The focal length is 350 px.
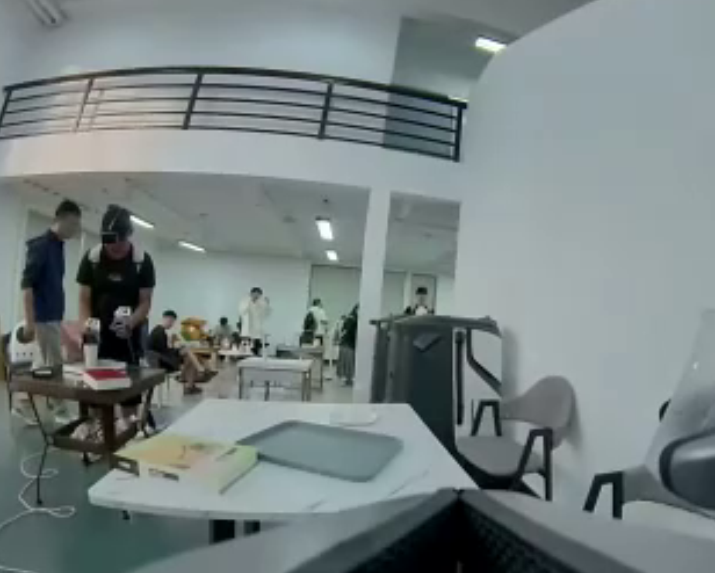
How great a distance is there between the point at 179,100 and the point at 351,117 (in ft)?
6.559

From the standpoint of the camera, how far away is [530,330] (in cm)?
192.4

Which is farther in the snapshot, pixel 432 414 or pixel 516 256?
pixel 516 256

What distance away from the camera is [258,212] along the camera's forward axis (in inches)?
204.37

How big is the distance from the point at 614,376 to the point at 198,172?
157.47 inches

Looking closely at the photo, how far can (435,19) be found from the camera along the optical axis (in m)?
3.909

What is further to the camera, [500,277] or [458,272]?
[458,272]

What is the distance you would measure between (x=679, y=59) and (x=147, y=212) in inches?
259.82

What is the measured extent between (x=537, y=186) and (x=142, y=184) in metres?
4.458

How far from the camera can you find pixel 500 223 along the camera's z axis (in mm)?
2511

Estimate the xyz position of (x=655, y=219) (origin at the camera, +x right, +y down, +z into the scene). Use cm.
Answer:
(117.3, -30.7, 107.1)

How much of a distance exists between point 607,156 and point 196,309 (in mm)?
7056

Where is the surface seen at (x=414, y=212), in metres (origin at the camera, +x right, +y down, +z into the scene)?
(0.702, -0.960, 4.418)

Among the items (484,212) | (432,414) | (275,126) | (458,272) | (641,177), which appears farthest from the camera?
(275,126)

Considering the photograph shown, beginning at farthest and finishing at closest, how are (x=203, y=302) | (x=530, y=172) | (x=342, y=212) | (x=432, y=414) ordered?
(x=203, y=302), (x=342, y=212), (x=530, y=172), (x=432, y=414)

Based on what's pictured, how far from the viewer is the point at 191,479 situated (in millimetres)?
558

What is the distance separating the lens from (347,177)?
3612 mm

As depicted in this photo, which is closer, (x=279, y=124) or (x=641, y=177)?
(x=641, y=177)

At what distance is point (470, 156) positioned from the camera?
337.0 centimetres

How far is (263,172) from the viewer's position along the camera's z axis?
362.9 cm

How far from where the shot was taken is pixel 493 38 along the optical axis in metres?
4.007

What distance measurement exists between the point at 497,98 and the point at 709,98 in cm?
221.3

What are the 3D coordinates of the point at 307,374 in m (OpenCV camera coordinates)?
(-0.530, 0.896, 3.595)
